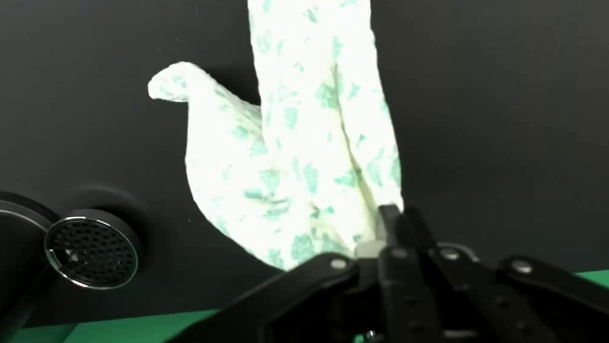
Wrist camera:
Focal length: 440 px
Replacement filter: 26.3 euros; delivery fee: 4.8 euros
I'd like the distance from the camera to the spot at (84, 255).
The spot at (84, 255) has a depth from the camera of 17.7 inches.
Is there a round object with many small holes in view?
Yes, at the lower left.
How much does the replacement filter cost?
The replacement filter costs 26.3 euros.
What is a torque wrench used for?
A torque wrench is used to tighten a bolt or nut to a set amount of turning force.
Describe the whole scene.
A pale cloth with a green pattern lies bunched up on a dark surface, with a black gripper reaching in from the bottom edge. At the lower left is a round, dark object with a grid of small holes and a shiny rim. Strips of green show along the bottom of the view.
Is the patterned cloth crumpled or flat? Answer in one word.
Crumpled
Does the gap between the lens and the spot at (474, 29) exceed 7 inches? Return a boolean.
True
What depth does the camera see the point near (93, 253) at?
The picture puts the point near (93, 253) at a depth of 17.6 inches.
